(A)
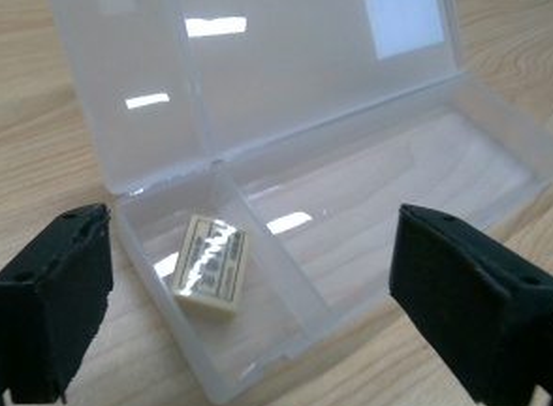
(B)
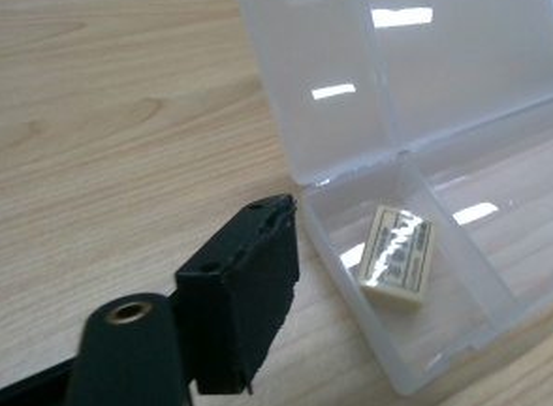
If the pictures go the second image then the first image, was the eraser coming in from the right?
Yes.
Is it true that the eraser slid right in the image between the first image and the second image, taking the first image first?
Yes.
